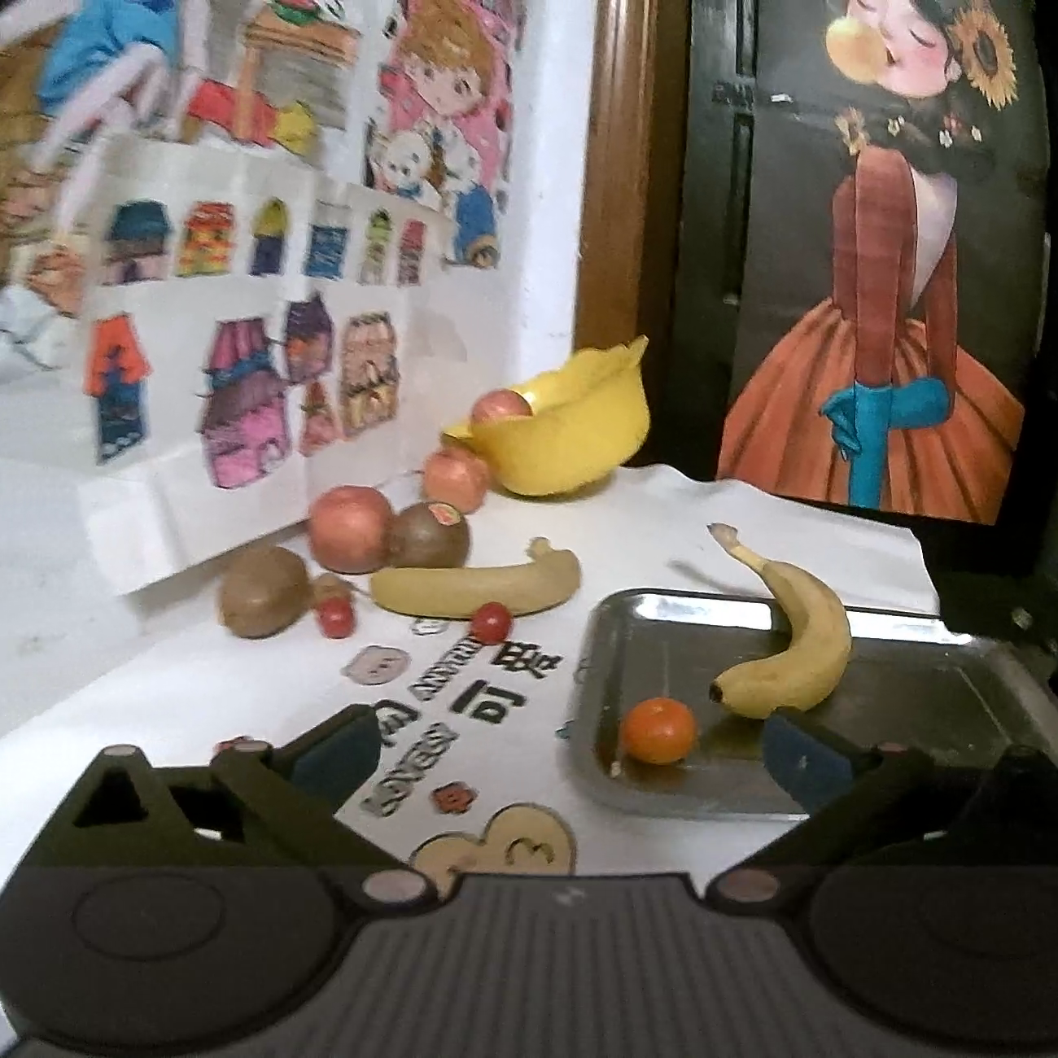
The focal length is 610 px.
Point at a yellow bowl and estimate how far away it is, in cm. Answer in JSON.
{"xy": [587, 424], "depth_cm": 52.6}
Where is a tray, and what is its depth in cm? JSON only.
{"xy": [921, 684], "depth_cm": 33.3}
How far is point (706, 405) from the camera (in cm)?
93.0
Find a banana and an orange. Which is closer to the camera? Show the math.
Banana: at (546, 582), depth ≈ 39.3 cm
Orange: at (658, 732), depth ≈ 26.2 cm
Comparison: 26.2 < 39.3
Closer: orange
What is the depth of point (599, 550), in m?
0.50
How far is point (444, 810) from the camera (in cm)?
23.4
